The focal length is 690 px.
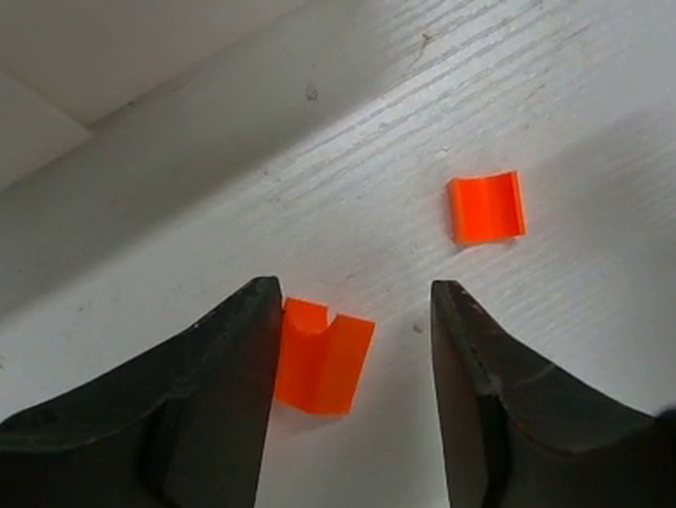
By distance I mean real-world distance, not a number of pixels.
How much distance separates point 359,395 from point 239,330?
0.063m

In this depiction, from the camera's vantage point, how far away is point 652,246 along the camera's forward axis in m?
0.170

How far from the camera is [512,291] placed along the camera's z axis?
16.9 cm

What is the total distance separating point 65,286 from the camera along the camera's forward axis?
0.557 feet

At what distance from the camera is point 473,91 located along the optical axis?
6.74 inches

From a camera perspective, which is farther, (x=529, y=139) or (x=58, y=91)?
(x=529, y=139)

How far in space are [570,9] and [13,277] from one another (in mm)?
155

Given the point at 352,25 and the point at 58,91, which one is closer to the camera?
the point at 58,91

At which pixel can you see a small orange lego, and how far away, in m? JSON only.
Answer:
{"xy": [317, 354], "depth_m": 0.156}

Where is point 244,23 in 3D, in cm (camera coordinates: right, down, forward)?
(-2.2, -5.4, 15.9)

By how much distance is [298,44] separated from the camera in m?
0.172

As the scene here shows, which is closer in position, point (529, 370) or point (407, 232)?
point (529, 370)

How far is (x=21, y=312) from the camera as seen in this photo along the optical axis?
0.170 metres

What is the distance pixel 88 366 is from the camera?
0.169m

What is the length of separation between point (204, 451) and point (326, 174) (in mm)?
93

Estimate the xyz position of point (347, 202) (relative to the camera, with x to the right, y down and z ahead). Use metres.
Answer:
(0.003, -0.013, 0.170)

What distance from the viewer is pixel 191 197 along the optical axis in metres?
0.170

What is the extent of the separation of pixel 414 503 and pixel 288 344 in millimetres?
51
